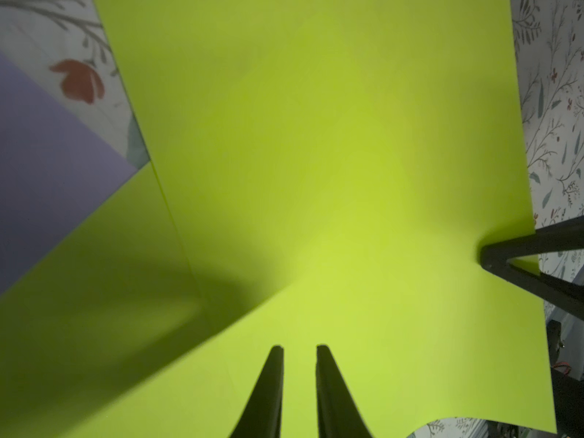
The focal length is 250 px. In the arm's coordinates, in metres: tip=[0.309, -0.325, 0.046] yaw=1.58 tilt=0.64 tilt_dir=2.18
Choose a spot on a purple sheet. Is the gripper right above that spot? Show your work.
Purple sheet: pixel (34, 171)
Where the gripper would land: (268, 324)
Error right in the picture: about -0.074 m
Error up in the picture: about 0.066 m
Picture right, in the arm's axes = (cos(yaw), sin(yaw)) = (cos(1.58), sin(1.58)) = (-0.009, 1.000)
Picture up, in the arm's axes = (-sin(yaw), cos(yaw)) = (-1.000, -0.009)
Move = error right * picture right + error up * picture up = -0.074 * (-0.009, 1.000) + 0.066 * (-1.000, -0.009) = (-0.065, -0.075) m
Goal = tip + move = (0.309, -0.325) + (-0.065, -0.075) = (0.244, -0.400) m
Length of the move = sqrt((-0.065)^2 + (-0.075)^2) = 0.099 m
Lined up (within 0.02 m)? 0.099 >= 0.02, so no
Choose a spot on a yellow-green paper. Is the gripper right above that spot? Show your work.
Yellow-green paper: pixel (328, 119)
Where the gripper would land: (268, 324)
Error right in the picture: about 0.029 m
Error up in the picture: about 0.091 m
Picture right, in the arm's axes = (cos(yaw), sin(yaw)) = (cos(1.58), sin(1.58)) = (-0.009, 1.000)
Picture up, in the arm's axes = (-sin(yaw), cos(yaw)) = (-1.000, -0.009)
Move = error right * picture right + error up * picture up = 0.029 * (-0.009, 1.000) + 0.091 * (-1.000, -0.009) = (-0.091, 0.028) m
Goal = tip + move = (0.309, -0.325) + (-0.091, 0.028) = (0.218, -0.297) m
Length of the move = sqrt((-0.091)^2 + 0.028^2) = 0.095 m
Lined up (within 0.02 m)? 0.095 >= 0.02, so no
